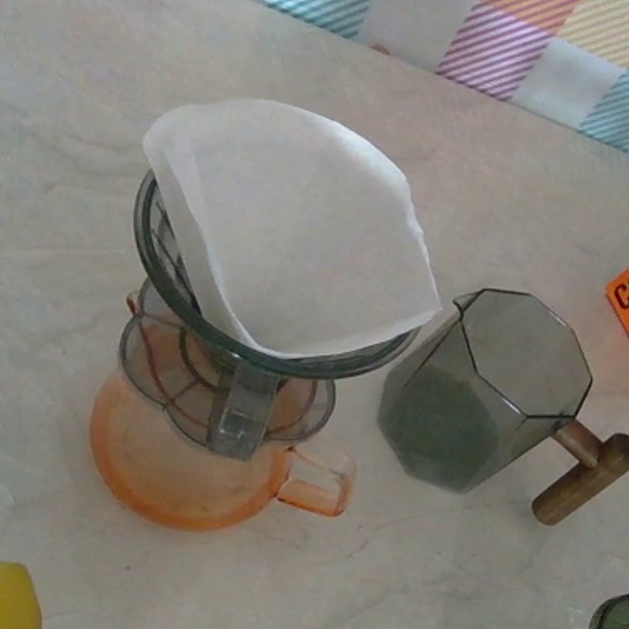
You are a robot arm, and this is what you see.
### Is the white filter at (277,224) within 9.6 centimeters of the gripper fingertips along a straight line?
nope

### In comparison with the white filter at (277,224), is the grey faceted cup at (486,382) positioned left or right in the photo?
right

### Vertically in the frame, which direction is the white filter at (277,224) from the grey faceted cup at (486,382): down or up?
up

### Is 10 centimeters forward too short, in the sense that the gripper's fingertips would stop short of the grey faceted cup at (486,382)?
yep

